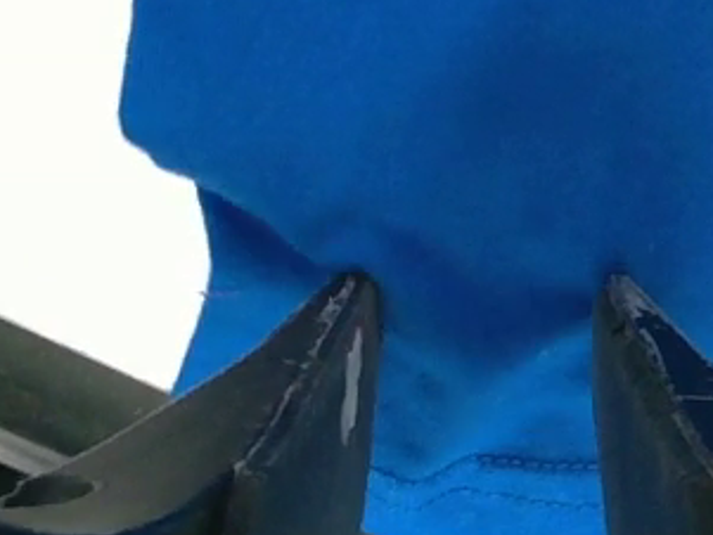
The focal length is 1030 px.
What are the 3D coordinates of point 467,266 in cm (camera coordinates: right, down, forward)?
(1.6, 0.0, 14.3)

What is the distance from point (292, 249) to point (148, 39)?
0.035 metres

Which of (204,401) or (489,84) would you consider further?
(489,84)

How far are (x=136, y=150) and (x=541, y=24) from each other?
5.9 centimetres

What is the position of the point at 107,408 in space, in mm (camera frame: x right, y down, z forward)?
(-43, 24, 189)

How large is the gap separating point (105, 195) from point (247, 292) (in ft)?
0.080

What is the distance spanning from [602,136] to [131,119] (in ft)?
0.206

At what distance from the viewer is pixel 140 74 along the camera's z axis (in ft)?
0.446

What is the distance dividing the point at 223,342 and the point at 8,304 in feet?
0.110

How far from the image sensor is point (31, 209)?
153 mm

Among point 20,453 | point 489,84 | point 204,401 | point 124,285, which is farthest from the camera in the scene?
point 20,453

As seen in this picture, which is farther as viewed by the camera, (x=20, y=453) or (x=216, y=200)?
(x=20, y=453)

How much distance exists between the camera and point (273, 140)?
0.449ft

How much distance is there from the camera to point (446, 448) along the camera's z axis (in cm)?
16.4

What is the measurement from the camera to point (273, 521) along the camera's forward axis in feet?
0.270

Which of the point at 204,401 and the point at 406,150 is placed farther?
the point at 406,150

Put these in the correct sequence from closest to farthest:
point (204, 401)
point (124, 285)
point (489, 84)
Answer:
point (204, 401) < point (489, 84) < point (124, 285)

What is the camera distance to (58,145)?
147 millimetres

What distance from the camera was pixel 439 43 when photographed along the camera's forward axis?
128mm

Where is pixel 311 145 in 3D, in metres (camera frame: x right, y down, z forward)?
(-0.006, -0.016, 0.136)

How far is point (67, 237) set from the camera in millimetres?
155

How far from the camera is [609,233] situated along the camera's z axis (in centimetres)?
13.9
